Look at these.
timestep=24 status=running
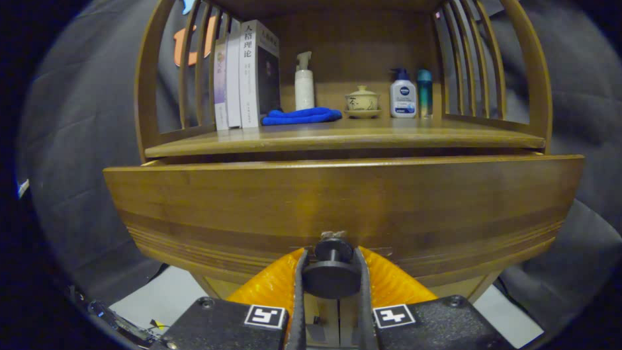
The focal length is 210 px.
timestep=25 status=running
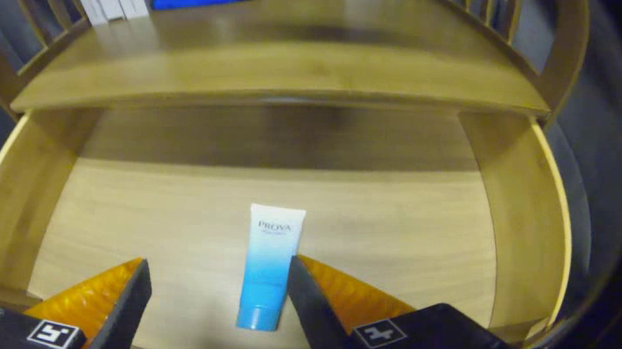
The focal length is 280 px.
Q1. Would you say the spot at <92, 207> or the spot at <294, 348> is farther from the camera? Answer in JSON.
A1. {"result": "spot at <92, 207>"}

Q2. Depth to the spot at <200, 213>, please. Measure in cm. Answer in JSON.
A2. {"result_cm": 24.3}

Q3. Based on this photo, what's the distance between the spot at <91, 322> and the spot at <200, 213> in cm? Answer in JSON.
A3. {"result_cm": 18.0}

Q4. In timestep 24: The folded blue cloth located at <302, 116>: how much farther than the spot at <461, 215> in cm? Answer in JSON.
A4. {"result_cm": 24.3}

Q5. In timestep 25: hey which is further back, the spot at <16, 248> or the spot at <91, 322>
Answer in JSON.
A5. {"result": "spot at <16, 248>"}

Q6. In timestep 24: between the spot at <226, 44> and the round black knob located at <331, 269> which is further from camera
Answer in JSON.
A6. {"result": "spot at <226, 44>"}

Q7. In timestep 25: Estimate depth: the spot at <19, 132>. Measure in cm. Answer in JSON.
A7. {"result_cm": 16.1}

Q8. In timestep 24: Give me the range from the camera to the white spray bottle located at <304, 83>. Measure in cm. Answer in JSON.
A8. {"result_cm": 46.1}

